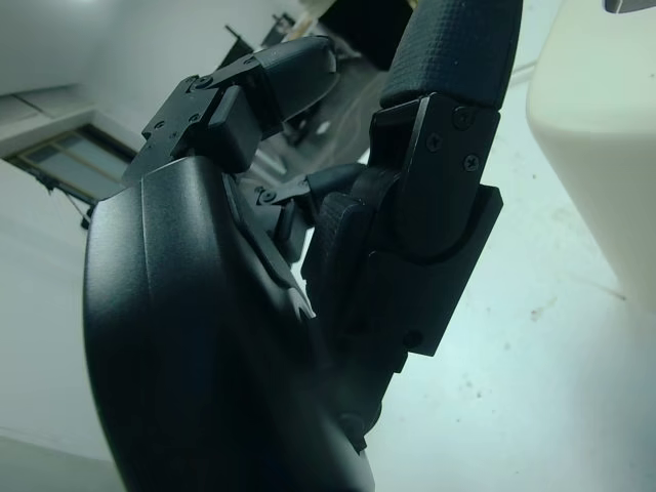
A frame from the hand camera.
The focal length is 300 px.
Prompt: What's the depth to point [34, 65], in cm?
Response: About 290.0 cm.

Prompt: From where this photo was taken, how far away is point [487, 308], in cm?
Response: I'd estimate 23.2 cm.

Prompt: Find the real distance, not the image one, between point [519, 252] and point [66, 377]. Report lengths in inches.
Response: ~93.8 in

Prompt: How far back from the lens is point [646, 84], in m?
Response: It's about 0.077 m away.

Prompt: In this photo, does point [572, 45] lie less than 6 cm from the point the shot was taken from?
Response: no

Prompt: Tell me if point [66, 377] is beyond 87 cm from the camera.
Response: yes

